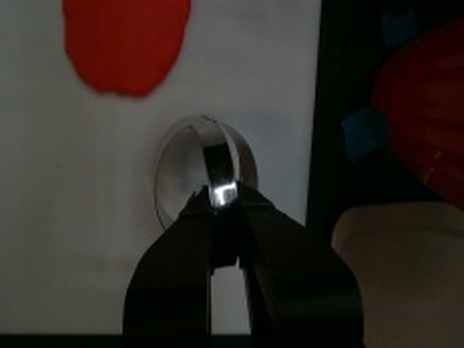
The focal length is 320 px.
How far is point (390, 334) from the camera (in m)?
0.241
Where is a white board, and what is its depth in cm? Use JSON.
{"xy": [31, 208], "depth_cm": 21.0}
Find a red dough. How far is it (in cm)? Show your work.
Pixel: (127, 11)
Edges: (63, 12), (189, 12)
Apparent size = 189 - 63 = 126 px
Real size ≈ 8.0 cm
Depth = focal length × real size / apparent size = 320 × 8.0 / 126 = 20.3 cm
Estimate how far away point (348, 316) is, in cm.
7.1
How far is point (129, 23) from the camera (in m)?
0.200
